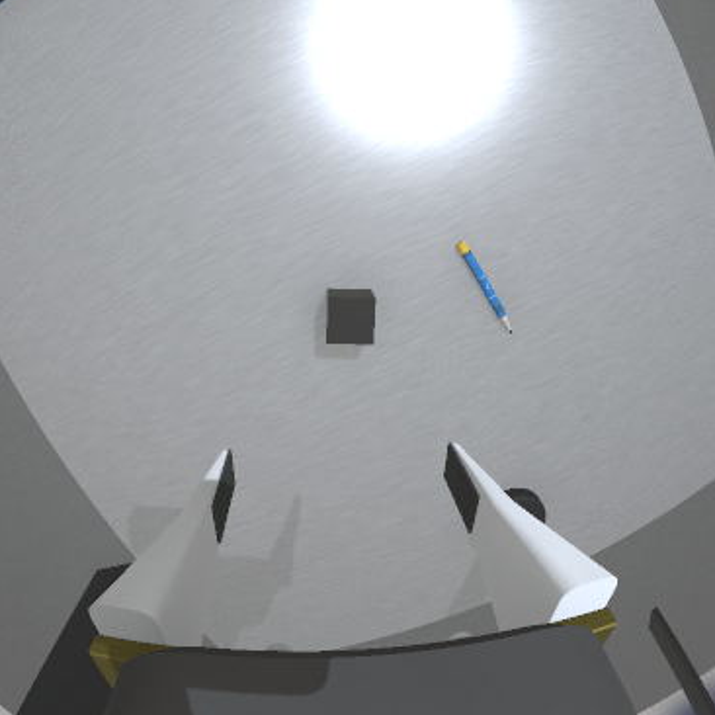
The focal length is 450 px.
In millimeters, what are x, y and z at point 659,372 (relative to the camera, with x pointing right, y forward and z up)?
(362, 451, -20)

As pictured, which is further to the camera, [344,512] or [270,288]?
[344,512]

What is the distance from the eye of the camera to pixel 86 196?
1.144ft

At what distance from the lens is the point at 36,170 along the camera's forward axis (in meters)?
0.333

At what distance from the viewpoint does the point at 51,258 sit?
365 mm

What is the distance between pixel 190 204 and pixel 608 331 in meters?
0.438

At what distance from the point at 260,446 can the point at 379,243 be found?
0.770ft

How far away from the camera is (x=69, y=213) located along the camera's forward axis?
0.352 m

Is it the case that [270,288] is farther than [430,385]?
No

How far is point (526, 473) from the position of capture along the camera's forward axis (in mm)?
479

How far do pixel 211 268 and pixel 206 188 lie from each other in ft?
0.242

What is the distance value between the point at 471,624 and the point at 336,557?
5.476ft

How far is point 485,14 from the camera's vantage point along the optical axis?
319mm

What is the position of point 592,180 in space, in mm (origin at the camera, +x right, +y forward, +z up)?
(238, 376, 169)

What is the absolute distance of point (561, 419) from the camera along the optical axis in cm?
45.9

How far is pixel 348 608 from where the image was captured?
0.539 metres
